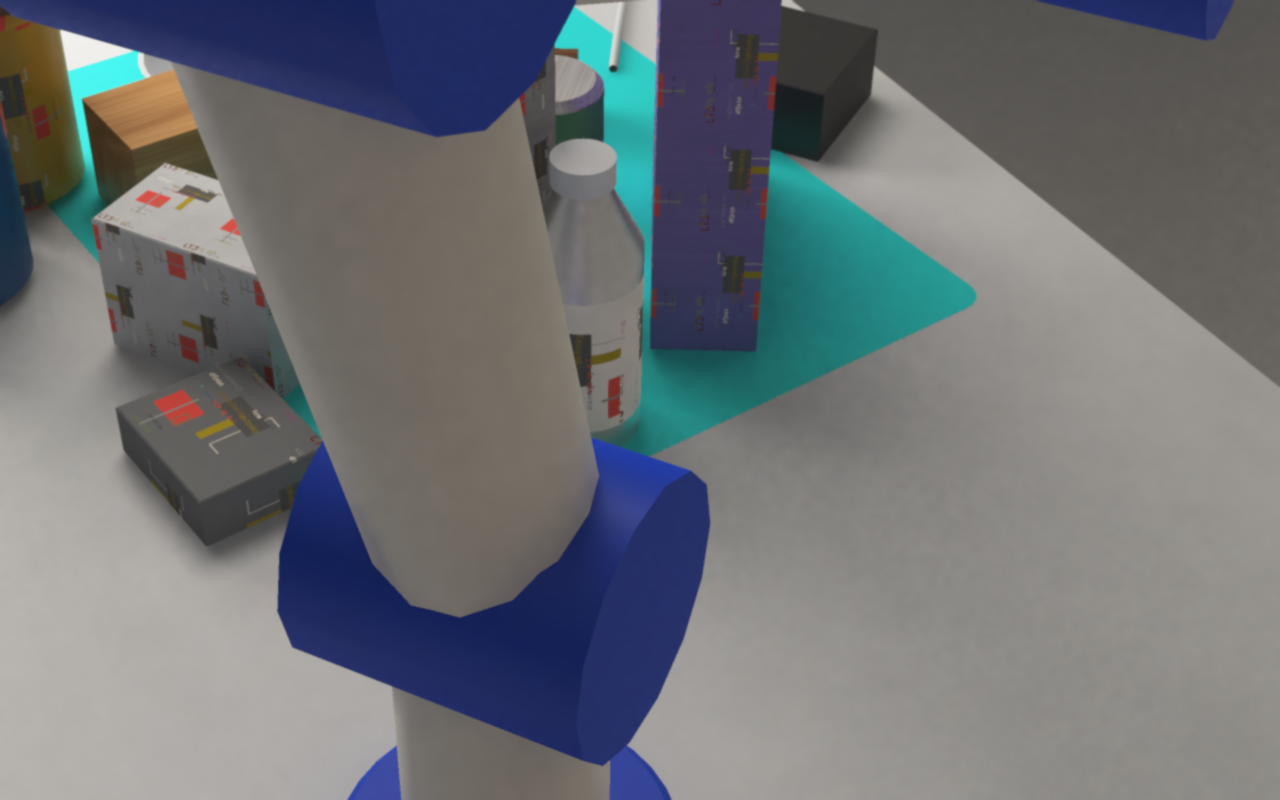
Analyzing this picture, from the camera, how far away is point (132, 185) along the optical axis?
1.075 meters

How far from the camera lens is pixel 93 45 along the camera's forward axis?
49.66 inches

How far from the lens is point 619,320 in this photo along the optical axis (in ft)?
3.029

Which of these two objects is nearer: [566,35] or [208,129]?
[208,129]

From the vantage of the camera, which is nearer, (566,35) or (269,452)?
(269,452)

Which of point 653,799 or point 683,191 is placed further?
point 683,191

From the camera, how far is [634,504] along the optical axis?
0.613 m

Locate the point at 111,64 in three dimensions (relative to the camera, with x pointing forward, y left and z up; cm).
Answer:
(124.3, 32.7, 20.8)

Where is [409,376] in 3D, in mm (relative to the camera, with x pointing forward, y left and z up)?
(513, 59, 6)

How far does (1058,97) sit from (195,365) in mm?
1997

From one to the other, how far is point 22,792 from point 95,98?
435 millimetres

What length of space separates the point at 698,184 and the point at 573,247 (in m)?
0.098

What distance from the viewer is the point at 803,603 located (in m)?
0.895

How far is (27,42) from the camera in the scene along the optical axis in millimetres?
1056

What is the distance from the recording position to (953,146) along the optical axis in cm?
119.2

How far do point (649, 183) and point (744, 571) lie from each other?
319 millimetres

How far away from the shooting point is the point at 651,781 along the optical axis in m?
0.770
